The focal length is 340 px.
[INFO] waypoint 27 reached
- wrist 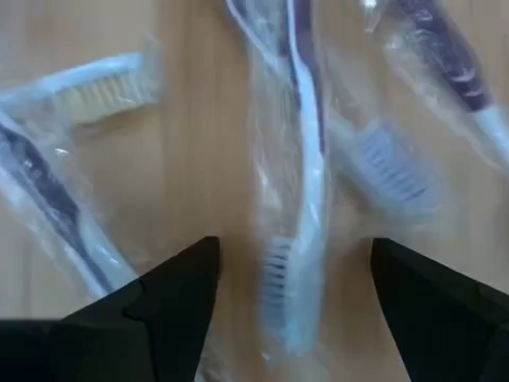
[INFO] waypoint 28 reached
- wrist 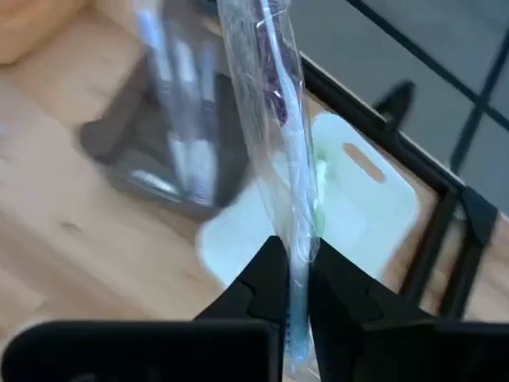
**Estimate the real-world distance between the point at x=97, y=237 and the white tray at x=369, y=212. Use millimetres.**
The distance of the point at x=97, y=237 from the white tray at x=369, y=212 is about 264 mm.

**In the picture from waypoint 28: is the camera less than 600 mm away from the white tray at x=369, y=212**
yes

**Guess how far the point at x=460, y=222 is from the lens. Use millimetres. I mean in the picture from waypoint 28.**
The point at x=460, y=222 sits 430 mm from the camera.

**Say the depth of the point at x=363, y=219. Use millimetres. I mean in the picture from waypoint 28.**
The estimated depth of the point at x=363, y=219 from the camera is 344 mm.

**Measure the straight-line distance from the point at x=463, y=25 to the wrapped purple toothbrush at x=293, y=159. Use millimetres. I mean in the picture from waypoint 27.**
The straight-line distance between the point at x=463, y=25 and the wrapped purple toothbrush at x=293, y=159 is 69 mm.

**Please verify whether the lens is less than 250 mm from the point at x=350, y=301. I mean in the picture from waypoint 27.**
yes

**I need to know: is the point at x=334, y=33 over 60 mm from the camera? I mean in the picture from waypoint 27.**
yes

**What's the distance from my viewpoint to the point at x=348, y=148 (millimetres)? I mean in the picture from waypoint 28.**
The photo places the point at x=348, y=148 at a depth of 356 mm.

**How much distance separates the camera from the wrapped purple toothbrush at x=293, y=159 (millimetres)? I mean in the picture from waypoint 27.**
Measured from the camera, the wrapped purple toothbrush at x=293, y=159 is 101 mm away.

